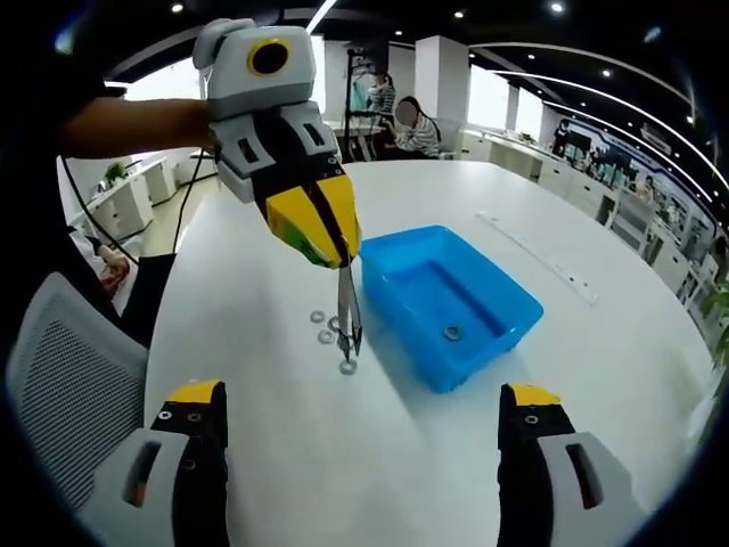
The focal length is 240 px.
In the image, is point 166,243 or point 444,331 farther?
point 166,243

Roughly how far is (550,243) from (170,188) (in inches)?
176.76

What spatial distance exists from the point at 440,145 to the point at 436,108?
6.005ft

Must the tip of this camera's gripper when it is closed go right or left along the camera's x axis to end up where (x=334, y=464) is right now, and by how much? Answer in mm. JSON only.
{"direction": "left", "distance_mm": 26}

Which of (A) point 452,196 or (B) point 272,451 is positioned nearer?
(B) point 272,451

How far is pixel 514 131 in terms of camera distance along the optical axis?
12.387ft

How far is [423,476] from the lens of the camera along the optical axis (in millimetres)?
124

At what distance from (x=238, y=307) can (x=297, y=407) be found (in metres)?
0.139

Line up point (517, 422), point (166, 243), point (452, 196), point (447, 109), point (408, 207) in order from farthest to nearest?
point (447, 109) > point (166, 243) > point (452, 196) > point (408, 207) > point (517, 422)

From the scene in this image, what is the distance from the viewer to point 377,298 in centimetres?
24.1

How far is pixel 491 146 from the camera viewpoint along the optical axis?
7.618ft

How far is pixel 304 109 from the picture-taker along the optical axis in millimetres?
140

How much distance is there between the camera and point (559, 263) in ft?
1.069

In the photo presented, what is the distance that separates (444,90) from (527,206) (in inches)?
149.89

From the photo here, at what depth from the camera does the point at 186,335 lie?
0.207 m

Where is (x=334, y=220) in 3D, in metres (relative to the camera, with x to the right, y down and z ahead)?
(-0.016, -0.030, 0.121)

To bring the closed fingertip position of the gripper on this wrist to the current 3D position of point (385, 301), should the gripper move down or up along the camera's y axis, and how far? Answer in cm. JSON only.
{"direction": "up", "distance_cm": 4.1}

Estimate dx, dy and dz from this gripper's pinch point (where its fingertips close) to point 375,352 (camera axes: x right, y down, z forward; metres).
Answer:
(0.005, 0.005, 0.084)

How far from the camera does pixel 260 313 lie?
0.240 meters

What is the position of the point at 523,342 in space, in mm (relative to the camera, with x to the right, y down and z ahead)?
(169, 68, 212)

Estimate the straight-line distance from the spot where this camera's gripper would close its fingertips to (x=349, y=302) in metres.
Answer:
0.052

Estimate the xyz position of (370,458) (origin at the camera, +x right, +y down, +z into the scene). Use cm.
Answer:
(0.4, 12.8, 13.7)

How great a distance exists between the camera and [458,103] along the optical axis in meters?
3.111

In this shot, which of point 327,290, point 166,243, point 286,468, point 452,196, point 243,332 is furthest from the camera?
point 166,243

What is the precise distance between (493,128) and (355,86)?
394.9 cm

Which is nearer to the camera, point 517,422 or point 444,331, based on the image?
point 517,422

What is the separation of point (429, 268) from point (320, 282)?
0.137 metres
